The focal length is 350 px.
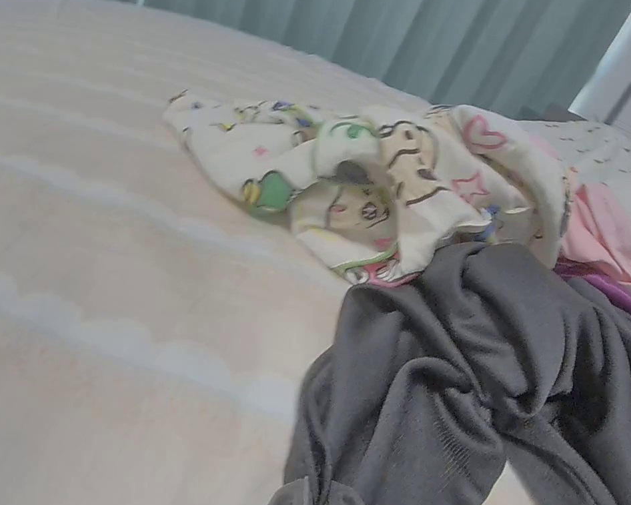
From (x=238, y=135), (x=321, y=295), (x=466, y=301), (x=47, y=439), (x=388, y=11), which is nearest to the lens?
(x=47, y=439)

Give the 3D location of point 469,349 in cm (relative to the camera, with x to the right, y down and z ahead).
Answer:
(6.0, 3.6, 12.3)

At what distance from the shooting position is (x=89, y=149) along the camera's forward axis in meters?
0.19

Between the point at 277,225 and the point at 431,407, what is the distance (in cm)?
12.3

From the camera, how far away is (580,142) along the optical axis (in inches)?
30.55

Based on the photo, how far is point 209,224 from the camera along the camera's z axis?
17.3 centimetres

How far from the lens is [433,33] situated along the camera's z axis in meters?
1.20

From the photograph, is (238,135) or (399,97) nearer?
(238,135)

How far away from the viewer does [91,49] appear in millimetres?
381

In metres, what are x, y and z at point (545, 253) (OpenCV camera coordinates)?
(0.146, -0.004, 0.197)

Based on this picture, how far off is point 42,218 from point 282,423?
13.9cm

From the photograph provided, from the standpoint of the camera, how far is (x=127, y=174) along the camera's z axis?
182 millimetres

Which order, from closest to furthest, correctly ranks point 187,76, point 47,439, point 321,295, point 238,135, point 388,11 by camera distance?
point 47,439 < point 321,295 < point 238,135 < point 187,76 < point 388,11

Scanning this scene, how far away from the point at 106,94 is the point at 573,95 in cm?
167.3

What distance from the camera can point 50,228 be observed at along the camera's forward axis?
132 mm

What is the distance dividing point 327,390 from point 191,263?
3.16 inches

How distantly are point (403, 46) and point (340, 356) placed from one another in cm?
143.7

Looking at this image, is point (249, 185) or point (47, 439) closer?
point (47, 439)

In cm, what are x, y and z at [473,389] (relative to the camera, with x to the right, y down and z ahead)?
(6.2, 5.2, 12.0)

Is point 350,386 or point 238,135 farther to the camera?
point 238,135

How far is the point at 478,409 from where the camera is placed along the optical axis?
118mm

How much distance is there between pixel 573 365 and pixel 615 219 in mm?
136

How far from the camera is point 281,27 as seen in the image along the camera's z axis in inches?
49.49
